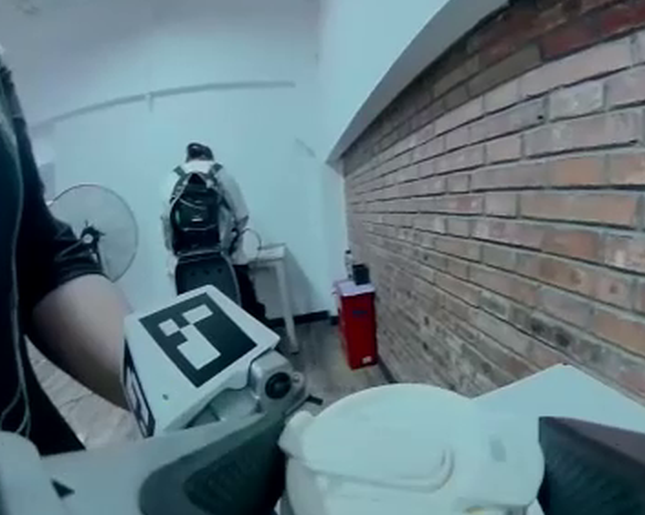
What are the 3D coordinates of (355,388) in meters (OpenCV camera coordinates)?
(0.162, 0.759, 1.506)

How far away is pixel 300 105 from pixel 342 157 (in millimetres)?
604

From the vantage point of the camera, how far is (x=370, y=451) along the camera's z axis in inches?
2.67

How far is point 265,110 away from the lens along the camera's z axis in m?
2.229

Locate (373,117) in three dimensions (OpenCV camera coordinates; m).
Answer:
(0.201, -0.632, 1.163)

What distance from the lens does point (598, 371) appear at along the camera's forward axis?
0.260m

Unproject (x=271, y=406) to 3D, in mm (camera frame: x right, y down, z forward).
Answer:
(-34, 87, 157)

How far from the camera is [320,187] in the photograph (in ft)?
7.586

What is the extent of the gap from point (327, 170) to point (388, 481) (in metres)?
2.365

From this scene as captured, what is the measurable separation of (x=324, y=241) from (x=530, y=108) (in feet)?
6.771

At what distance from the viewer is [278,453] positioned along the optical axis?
0.249 ft

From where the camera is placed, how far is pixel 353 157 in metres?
1.853

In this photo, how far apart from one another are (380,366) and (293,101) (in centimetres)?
217.6

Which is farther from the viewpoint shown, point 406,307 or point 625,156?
point 406,307

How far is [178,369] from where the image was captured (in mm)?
135

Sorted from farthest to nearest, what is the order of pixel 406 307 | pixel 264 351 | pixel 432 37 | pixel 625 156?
1. pixel 406 307
2. pixel 432 37
3. pixel 625 156
4. pixel 264 351

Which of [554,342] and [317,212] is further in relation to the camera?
[317,212]

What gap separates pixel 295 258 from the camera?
2.424 m

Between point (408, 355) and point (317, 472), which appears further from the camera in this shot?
point (408, 355)

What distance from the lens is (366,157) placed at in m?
1.536

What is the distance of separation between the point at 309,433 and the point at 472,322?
0.682 meters

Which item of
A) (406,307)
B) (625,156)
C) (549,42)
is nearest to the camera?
(625,156)

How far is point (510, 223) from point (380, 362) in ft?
4.488
